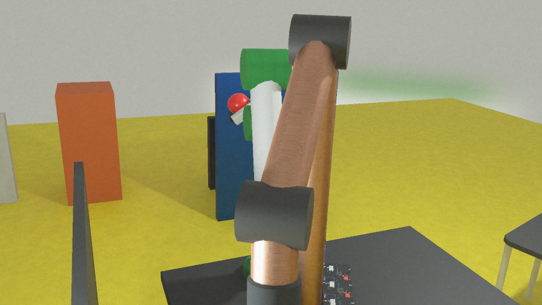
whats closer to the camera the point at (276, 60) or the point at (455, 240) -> The point at (276, 60).
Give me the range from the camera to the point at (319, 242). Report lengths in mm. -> 725 millimetres.
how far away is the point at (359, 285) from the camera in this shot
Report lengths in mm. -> 1194 millimetres.
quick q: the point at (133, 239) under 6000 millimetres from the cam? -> Yes.
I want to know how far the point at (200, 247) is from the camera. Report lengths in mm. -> 2536 millimetres.
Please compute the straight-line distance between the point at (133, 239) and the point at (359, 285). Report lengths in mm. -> 1732 millimetres.
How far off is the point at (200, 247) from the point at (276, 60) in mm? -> 1668 millimetres.
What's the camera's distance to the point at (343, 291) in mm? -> 1063 millimetres.
